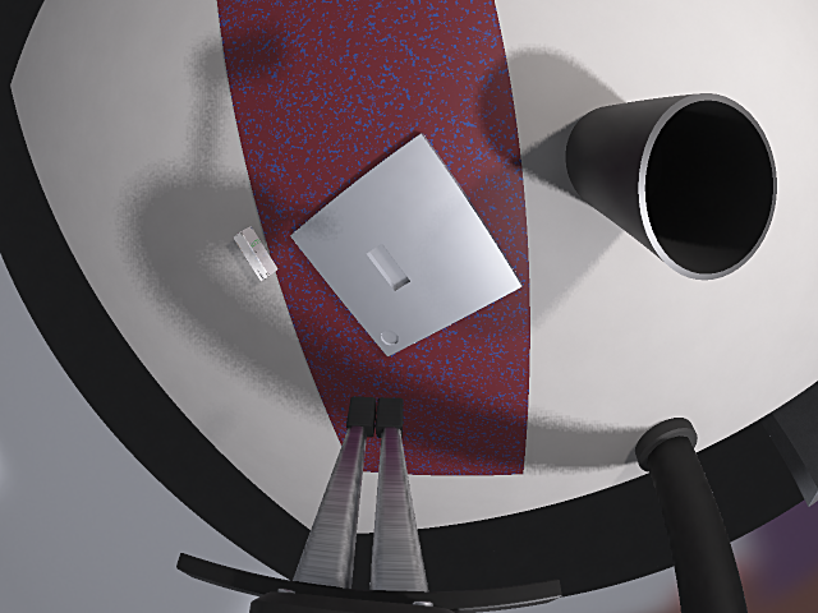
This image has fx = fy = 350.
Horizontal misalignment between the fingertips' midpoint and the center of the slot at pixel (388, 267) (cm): 4 centimeters
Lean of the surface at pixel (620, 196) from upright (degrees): 0 degrees
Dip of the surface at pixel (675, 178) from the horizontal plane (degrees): 90 degrees
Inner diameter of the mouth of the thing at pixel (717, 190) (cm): 9 centimeters
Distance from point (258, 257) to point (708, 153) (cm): 38 centimeters
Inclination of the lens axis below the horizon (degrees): 60 degrees
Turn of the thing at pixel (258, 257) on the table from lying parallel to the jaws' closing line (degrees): 61 degrees
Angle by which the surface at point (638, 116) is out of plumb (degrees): 0 degrees
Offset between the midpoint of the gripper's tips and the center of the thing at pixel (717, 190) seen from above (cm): 18 centimeters
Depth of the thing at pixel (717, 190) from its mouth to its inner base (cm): 14 centimeters
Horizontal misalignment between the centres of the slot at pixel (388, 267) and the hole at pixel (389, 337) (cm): 7 centimeters
